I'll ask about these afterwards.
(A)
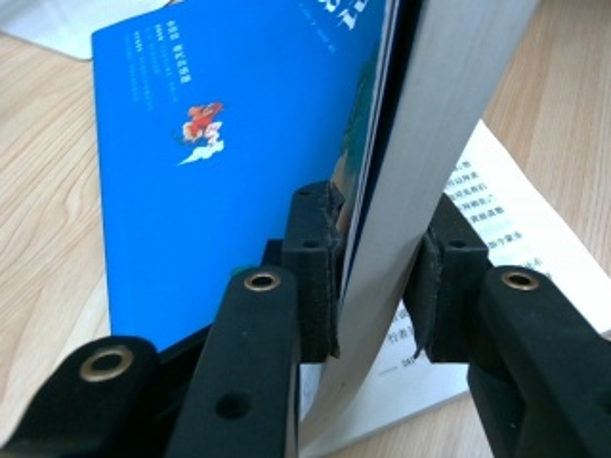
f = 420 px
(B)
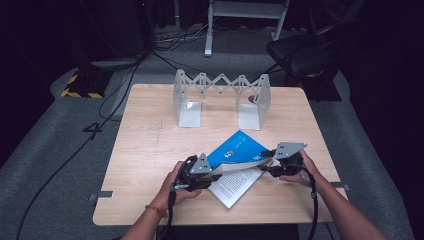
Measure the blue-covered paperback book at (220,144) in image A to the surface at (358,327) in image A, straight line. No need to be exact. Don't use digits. eleven centimetres
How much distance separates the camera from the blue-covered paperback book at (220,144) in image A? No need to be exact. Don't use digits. seventeen centimetres
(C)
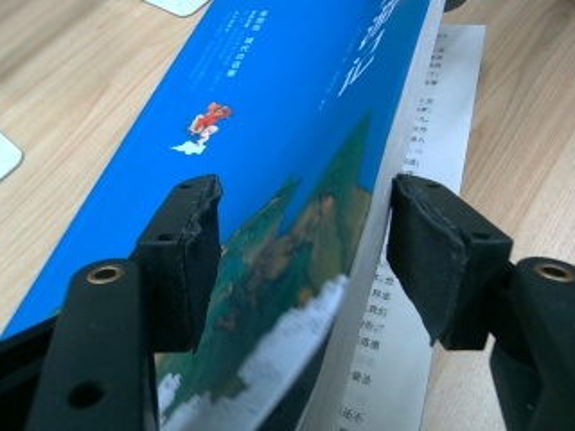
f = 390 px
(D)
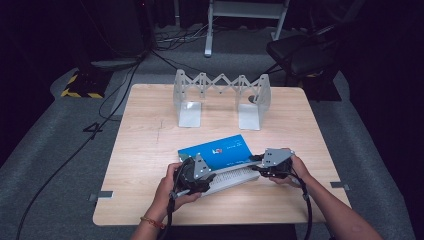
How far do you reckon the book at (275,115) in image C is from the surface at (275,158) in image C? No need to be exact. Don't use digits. three centimetres
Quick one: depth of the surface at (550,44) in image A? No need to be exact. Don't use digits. twenty-five centimetres
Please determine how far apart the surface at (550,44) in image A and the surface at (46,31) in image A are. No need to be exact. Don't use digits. thirty-four centimetres
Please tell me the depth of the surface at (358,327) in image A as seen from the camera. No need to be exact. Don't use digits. nine centimetres
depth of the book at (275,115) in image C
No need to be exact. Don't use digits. nineteen centimetres
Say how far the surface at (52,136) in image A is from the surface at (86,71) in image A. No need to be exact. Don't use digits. six centimetres
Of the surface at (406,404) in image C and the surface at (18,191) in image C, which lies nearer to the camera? the surface at (406,404) in image C
